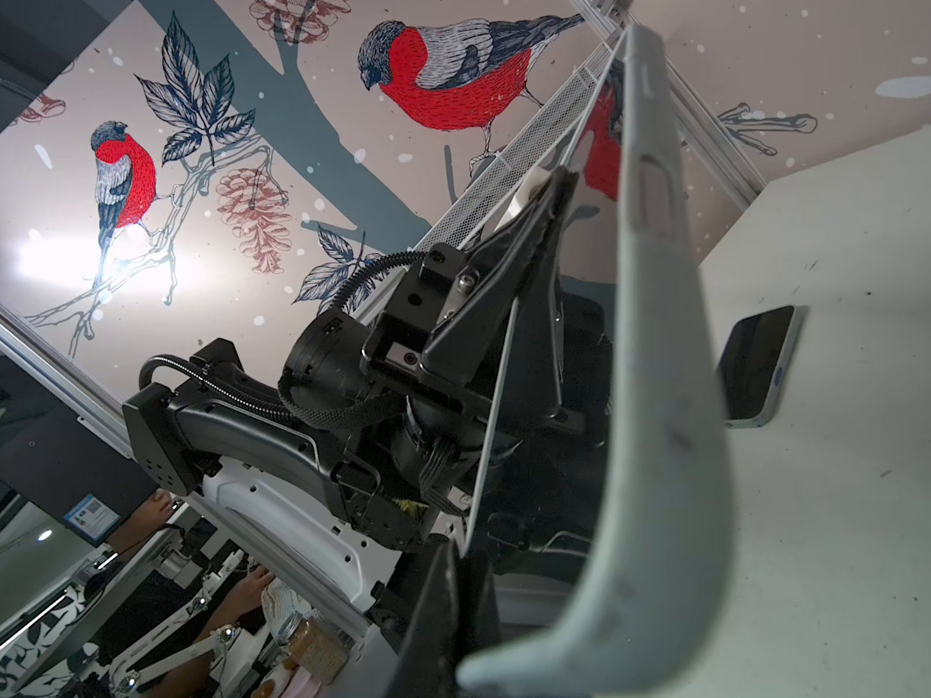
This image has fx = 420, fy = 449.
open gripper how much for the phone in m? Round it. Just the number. 0.07
